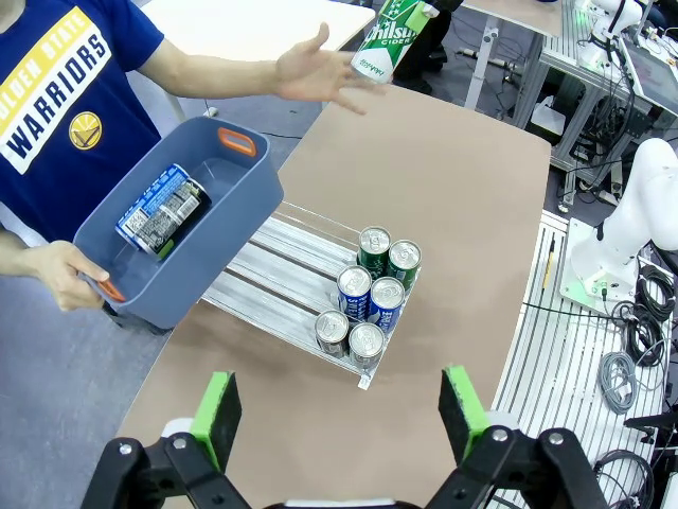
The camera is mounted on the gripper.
the dispenser at (266, 276) depth from viewpoint	72.7 cm
pixel (69, 487) depth from viewpoint	121.3 cm
pixel (662, 348) depth from viewpoint	74.4 cm
pixel (476, 266) depth from viewpoint	73.3 cm
pixel (402, 428) depth from viewpoint	59.9 cm
